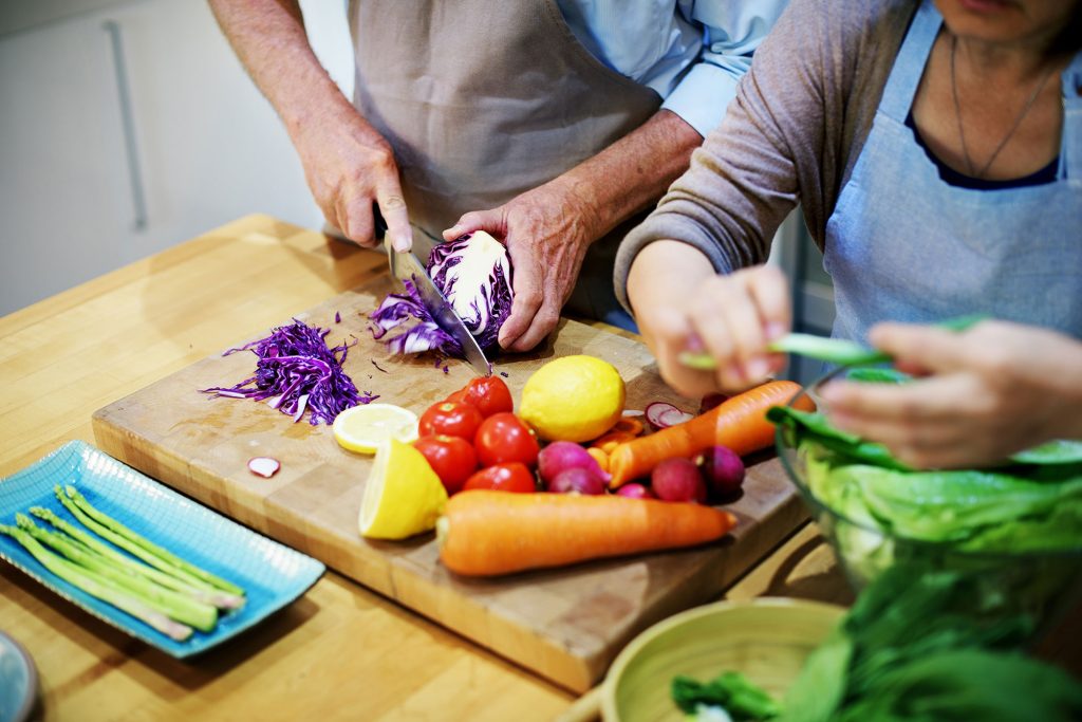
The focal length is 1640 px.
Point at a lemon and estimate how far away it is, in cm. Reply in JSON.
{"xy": [573, 399], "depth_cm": 115.0}
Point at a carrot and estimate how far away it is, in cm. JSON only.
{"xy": [564, 530], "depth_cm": 104.1}
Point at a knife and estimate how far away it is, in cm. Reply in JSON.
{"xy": [433, 299], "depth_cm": 134.3}
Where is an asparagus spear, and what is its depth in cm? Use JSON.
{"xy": [138, 568], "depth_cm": 107.1}
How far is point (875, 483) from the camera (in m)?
0.984
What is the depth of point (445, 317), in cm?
132.8
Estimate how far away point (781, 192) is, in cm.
117.6
